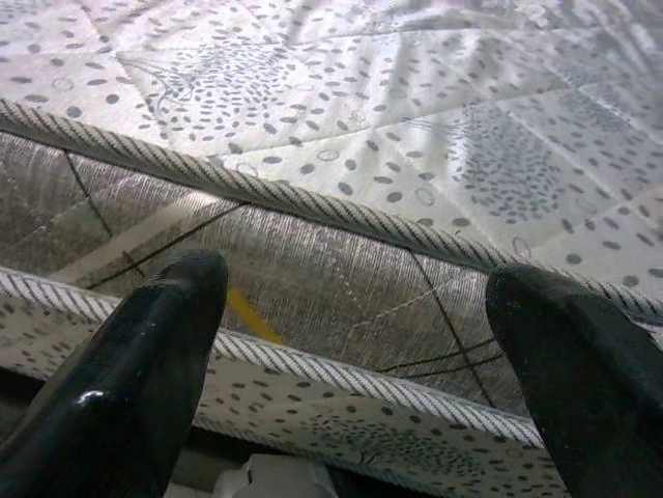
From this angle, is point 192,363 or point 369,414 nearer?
point 192,363

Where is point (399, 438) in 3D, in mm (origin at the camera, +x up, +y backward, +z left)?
(-107, -246, -37)

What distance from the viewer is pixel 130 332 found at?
0.207ft

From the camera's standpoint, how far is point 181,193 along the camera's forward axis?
0.578ft

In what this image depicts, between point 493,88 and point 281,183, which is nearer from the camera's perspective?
point 281,183

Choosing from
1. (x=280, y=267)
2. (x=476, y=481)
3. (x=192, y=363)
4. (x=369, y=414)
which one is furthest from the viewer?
(x=476, y=481)

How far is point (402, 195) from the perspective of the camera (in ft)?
0.66

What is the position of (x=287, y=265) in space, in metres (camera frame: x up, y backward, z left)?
(-0.005, -0.180, 0.020)

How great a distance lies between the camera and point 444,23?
35.9 cm

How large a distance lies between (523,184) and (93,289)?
222 millimetres

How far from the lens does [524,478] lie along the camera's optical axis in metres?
0.25

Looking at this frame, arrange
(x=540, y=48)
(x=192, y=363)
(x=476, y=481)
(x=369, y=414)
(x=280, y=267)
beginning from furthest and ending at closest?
1. (x=540, y=48)
2. (x=476, y=481)
3. (x=369, y=414)
4. (x=280, y=267)
5. (x=192, y=363)

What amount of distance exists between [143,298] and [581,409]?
7.4 centimetres

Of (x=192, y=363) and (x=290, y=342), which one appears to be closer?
(x=192, y=363)

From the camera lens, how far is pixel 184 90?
0.713 feet

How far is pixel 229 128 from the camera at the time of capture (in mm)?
205

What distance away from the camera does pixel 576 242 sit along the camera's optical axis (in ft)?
0.68

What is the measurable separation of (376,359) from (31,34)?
24.3cm

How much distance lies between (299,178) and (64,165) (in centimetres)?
9.7

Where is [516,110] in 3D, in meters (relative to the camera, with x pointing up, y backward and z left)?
(0.095, -0.283, -0.121)

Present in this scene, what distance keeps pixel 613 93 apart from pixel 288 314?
0.33 metres

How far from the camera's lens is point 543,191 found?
22.8cm

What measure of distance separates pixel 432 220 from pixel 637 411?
14.2 centimetres
